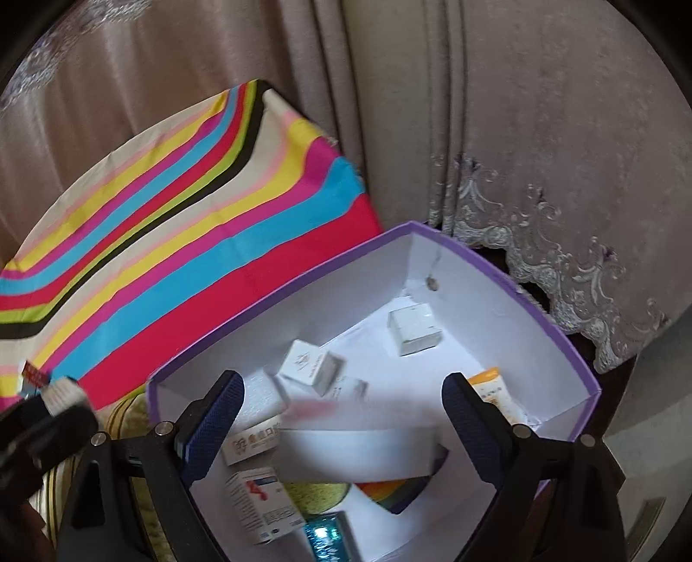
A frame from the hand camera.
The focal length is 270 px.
Operator: The white carton seen at [308, 365] — depth? Round it. Write numbers in words.
Robot: Twenty-five centimetres
Operator: From the camera, how far is the striped cloth seen at [229, 198]? Round it. Write numbers in words.
Robot: Thirty-six centimetres
Operator: Grasp planning: width of the white carton seen at [308, 365]? Round it. Write numbers in words.
Robot: Five centimetres
Operator: What is the distance between the camera and the small white cube box seen at [414, 330]? Round it. Write numbers in words.
Robot: Twenty-seven centimetres
